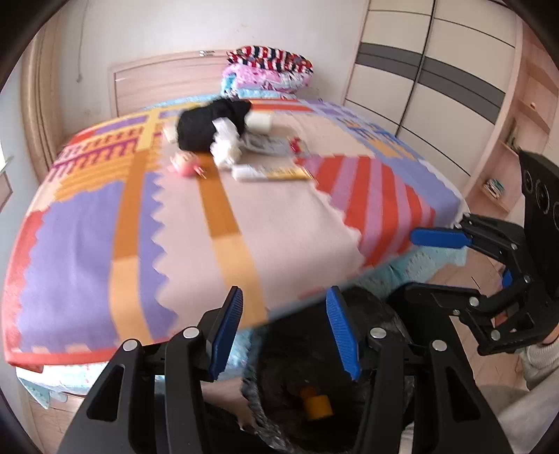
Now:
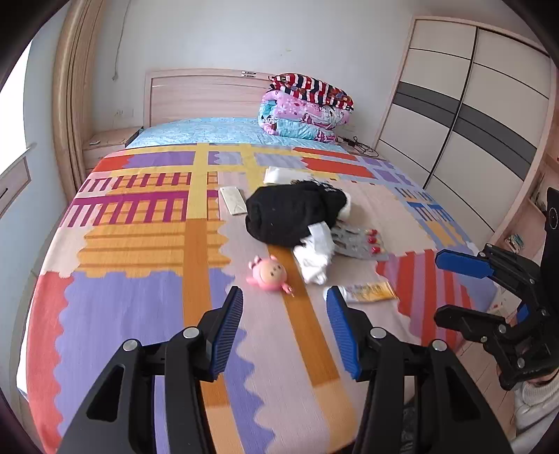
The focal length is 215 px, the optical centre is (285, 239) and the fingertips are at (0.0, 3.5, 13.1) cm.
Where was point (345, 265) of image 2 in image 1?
[261, 159]
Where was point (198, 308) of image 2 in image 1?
[133, 196]
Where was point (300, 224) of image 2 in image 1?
[209, 124]
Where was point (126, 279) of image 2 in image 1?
[86, 194]
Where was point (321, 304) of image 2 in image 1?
[232, 184]
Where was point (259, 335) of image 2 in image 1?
[172, 205]
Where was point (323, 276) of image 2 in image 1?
[231, 159]
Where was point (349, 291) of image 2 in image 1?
[256, 170]
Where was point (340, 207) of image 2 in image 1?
[245, 110]
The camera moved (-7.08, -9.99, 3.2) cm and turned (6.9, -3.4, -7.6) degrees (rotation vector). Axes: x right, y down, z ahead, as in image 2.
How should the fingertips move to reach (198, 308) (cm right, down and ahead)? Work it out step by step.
Same point in image 1: (133, 196)
Lens distortion: too large to triangulate
Estimated depth ≈ 16.1 cm
Right of the camera ≈ -7.2 cm
Down from the camera ≈ 5.7 cm
Offset = (right, down, depth) − fingertips = (-7.2, 5.7, 16.1) − (0.0, 3.5, 13.1) = (-7.2, 2.2, 3.0) cm
Would closing now pinch that exact spot? no
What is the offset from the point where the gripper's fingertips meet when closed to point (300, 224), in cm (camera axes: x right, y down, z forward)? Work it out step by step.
Same point in image 1: (209, 124)
Lens distortion: too large to triangulate
Estimated depth ≈ 19.5 cm
Right of the camera = (x − centre x) × depth ÷ focal length = (300 − 285) × 19.5 ÷ 215 = 1.4 cm
Down from the camera = (y − centre y) × depth ÷ focal length = (224 − 239) × 19.5 ÷ 215 = -1.4 cm
Offset = (right, down, depth) − fingertips = (1.4, -1.4, 19.5) − (0.0, 3.5, 13.1) = (1.4, -4.9, 6.4) cm
Would closing now pinch that exact spot? no
